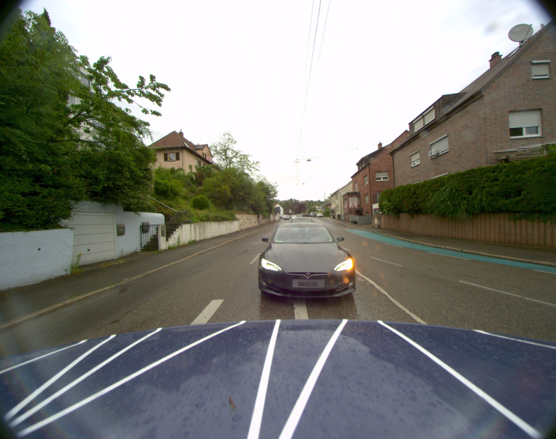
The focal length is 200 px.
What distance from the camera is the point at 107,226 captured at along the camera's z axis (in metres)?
8.90

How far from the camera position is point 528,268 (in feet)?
21.8

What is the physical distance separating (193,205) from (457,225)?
777 inches

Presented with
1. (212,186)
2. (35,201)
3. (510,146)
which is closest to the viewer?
(35,201)

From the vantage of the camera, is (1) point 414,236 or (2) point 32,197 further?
(1) point 414,236

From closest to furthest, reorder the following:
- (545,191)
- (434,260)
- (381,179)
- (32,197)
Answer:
(32,197), (434,260), (545,191), (381,179)

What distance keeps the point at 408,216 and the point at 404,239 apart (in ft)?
11.2

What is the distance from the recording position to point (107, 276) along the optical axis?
6633 millimetres

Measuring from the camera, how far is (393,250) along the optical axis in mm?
10126

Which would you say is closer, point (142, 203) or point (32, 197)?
point (32, 197)

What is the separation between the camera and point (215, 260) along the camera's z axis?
860 cm

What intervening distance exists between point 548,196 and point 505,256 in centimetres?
321

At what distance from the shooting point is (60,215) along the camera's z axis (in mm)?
6016

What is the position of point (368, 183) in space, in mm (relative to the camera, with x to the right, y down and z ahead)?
(13500, -5317, 29473)

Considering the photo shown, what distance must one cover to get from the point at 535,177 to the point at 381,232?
9838mm

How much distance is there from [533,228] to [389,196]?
29.6 ft

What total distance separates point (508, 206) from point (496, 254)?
9.72ft

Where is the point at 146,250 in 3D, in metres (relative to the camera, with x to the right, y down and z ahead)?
(-7.08, 1.65, 10.68)

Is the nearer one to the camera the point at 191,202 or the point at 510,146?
the point at 510,146

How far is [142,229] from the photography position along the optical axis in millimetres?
10759

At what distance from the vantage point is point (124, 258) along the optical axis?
9782 mm

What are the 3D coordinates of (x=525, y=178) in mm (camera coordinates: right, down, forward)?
(11006, -1831, 8768)

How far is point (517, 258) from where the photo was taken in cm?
764
